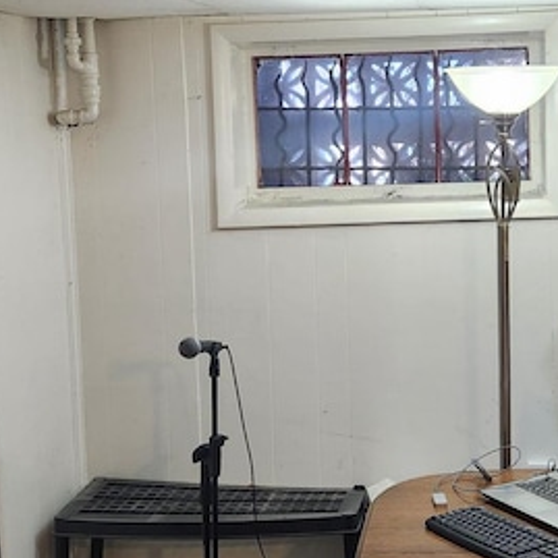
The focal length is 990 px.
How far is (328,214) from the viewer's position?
11.2 ft

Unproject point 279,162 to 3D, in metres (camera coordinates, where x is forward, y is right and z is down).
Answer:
(3.57, 0.00, -0.42)

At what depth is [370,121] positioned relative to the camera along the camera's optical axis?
11.5 feet

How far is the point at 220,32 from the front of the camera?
3.40 metres

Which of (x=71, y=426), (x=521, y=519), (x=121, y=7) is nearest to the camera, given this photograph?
(x=521, y=519)

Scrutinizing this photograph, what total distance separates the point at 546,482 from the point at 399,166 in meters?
1.31

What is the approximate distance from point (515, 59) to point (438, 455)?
1417 mm

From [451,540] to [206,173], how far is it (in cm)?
163

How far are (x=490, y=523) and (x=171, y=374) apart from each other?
1502 millimetres

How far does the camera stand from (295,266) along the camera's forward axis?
3.47 m

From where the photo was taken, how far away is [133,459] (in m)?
3.67

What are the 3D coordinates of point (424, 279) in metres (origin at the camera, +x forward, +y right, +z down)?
(3.42, 0.50, 0.00)

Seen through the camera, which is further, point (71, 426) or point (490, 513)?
point (71, 426)

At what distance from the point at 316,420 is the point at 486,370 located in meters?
0.62

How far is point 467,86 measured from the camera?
2.63 m

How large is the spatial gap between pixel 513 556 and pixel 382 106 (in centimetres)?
178

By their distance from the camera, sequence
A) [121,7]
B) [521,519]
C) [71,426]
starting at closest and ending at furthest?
[521,519] < [121,7] < [71,426]

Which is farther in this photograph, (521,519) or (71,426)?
(71,426)

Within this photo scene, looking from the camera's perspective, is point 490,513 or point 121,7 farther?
point 121,7

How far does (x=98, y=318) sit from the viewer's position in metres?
3.61

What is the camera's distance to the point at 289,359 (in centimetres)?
353

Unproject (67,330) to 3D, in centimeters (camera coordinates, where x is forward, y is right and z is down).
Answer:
(354, -72, 17)

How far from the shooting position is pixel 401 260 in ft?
11.2
